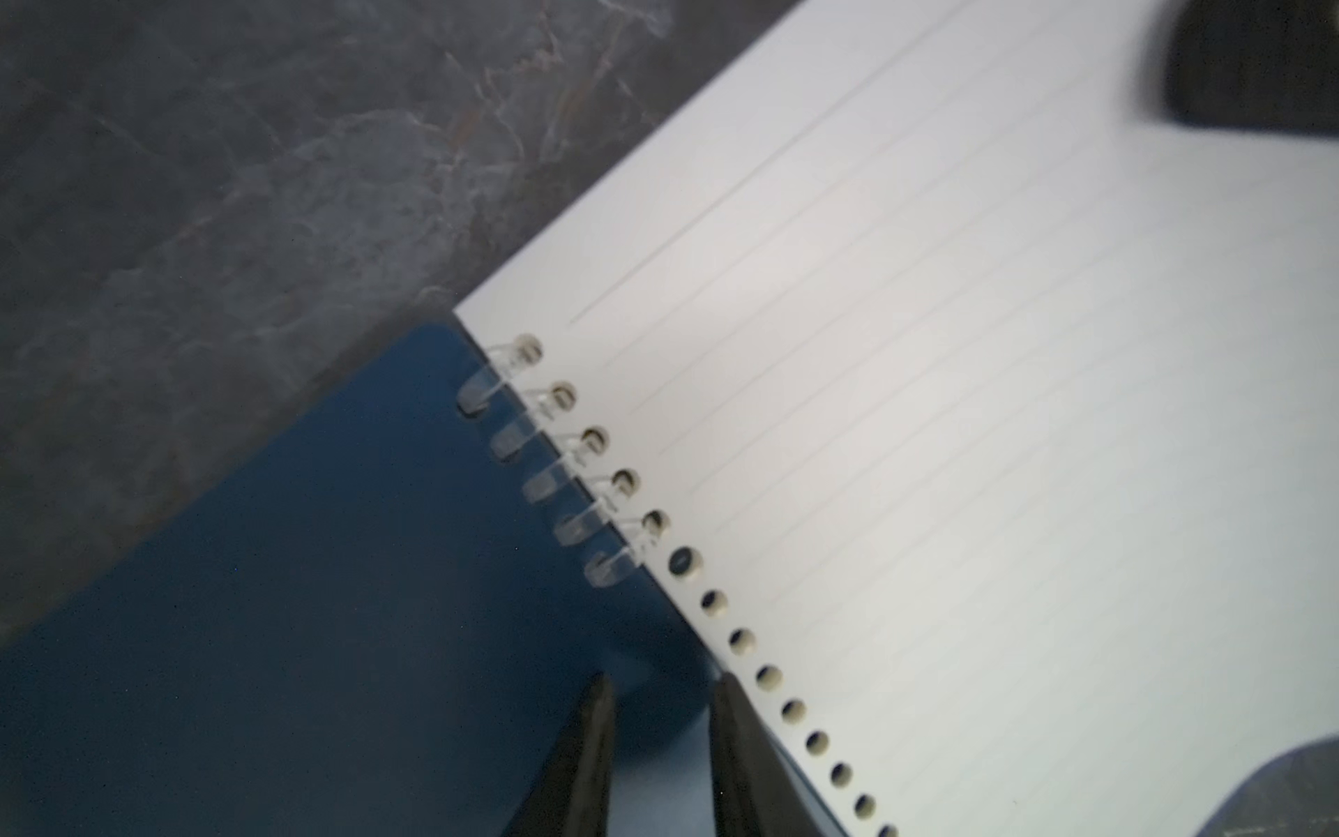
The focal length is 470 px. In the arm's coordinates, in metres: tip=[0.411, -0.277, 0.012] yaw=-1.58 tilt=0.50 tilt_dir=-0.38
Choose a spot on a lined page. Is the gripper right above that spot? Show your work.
Lined page: pixel (932, 315)
Spot straight below the gripper: (665, 686)
Error right in the picture ~ 0.052 m
Error up in the picture ~ 0.070 m
Picture right, in the arm's axes = (cos(yaw), sin(yaw)) = (cos(-1.58), sin(-1.58)) = (-0.009, -1.000)
Picture up, in the arm's axes = (-sin(yaw), cos(yaw)) = (1.000, -0.009)
Move = error right * picture right + error up * picture up = 0.052 * (-0.009, -1.000) + 0.070 * (1.000, -0.009) = (0.070, -0.053) m
Goal = tip + move = (0.411, -0.277) + (0.070, -0.053) = (0.481, -0.330) m
Length of the move = sqrt(0.070**2 + (-0.053)**2) = 0.088 m
Lined up (within 0.02 m)? 0.088 >= 0.02, so no
